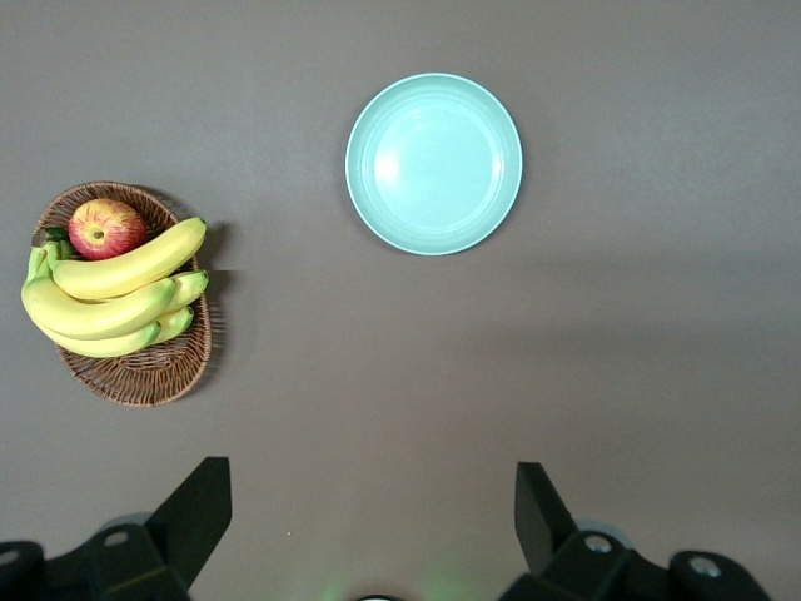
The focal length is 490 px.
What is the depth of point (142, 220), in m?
0.561
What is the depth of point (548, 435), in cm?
63.1
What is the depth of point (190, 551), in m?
0.123
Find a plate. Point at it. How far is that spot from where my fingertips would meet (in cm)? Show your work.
Where the fingertips would meet: at (373, 489), depth ≈ 16.4 cm
Plate: at (434, 153), depth ≈ 56.0 cm
Forward = object depth - fingertip depth = 56.0 - 16.4 = 39.6 cm
Right of the fingertips ≈ 4.6 cm
Down from the fingertips ≈ -23.9 cm
Total distance = √(forward² + right² + down²) = √(39.6² + 4.6² + (-23.9)²) = 46.5 cm
